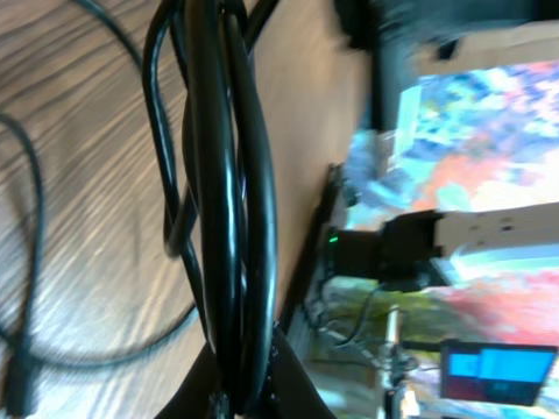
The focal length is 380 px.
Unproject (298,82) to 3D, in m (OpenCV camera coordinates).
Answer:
(0.022, -0.152, 0.453)

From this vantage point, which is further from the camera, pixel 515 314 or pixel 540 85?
pixel 515 314

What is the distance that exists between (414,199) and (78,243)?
1.036 metres

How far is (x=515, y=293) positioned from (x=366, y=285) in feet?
3.580

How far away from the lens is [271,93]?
390mm

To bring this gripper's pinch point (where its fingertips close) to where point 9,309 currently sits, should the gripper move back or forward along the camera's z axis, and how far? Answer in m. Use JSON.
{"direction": "forward", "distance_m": 0.063}

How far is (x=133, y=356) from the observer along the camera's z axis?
0.228 meters

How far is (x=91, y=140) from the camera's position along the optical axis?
19.3 cm

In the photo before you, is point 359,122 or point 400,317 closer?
point 359,122

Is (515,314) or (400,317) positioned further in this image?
(400,317)

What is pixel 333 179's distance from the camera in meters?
0.588

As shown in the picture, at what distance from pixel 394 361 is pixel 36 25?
1582 millimetres

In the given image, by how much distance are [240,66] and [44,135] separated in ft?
0.468

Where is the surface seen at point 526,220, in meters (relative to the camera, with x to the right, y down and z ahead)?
(0.237, 0.011, 0.376)

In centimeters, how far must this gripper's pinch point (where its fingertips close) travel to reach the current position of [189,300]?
19.4

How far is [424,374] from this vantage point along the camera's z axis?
1.562 metres

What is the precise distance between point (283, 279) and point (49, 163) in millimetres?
307

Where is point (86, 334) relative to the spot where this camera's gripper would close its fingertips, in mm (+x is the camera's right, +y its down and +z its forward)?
(-96, 33, 101)

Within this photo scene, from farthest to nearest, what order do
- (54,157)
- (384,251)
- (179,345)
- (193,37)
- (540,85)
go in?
(540,85), (384,251), (179,345), (54,157), (193,37)

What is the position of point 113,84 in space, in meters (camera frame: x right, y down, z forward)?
(-0.093, -0.070, 0.205)

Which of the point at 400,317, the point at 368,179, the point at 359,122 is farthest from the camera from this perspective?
the point at 400,317

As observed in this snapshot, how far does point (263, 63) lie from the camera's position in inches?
14.59

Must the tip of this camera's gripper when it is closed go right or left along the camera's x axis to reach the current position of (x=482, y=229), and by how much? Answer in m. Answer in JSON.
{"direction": "right", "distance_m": 0.212}

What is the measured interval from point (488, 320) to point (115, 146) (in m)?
1.505

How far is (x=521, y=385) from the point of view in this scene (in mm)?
1406

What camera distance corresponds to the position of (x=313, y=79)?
50.4 centimetres

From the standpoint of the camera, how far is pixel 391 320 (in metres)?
1.537
